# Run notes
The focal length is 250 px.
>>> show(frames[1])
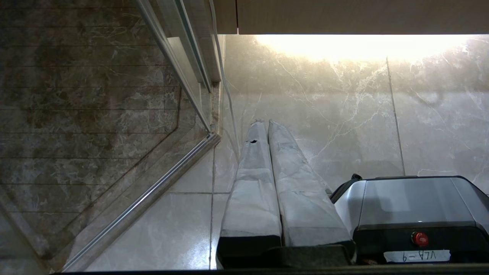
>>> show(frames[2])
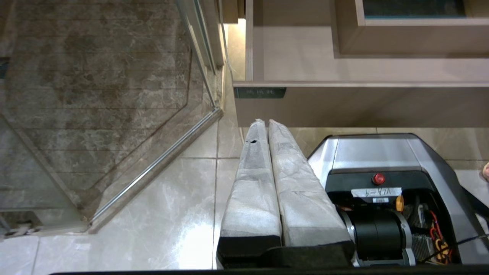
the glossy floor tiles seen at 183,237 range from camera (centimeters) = 71.5
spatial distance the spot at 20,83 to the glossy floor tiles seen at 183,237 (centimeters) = 71.8
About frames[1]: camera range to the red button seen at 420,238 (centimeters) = 48.6
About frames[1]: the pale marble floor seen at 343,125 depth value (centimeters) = 67.3
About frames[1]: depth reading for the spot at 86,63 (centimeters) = 72.4
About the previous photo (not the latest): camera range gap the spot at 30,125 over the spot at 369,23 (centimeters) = 12.6
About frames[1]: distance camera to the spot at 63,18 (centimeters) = 75.6
